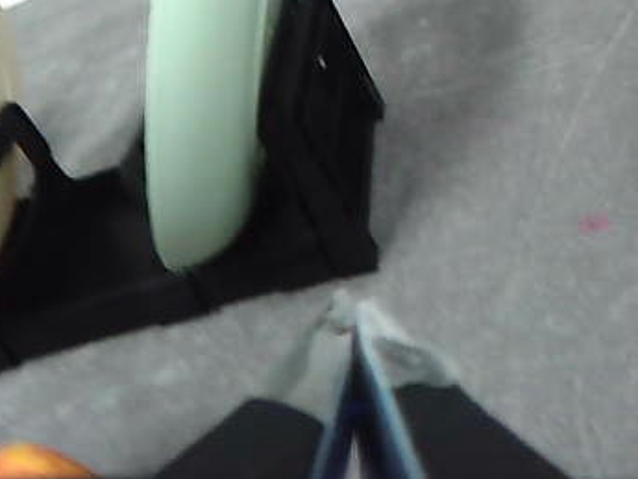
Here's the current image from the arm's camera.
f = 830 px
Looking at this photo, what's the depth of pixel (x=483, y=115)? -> 0.373 m
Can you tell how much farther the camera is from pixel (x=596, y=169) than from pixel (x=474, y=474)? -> 0.233 m
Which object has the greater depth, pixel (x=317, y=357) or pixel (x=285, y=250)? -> Pixel (x=285, y=250)
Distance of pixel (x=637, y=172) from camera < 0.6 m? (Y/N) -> Y
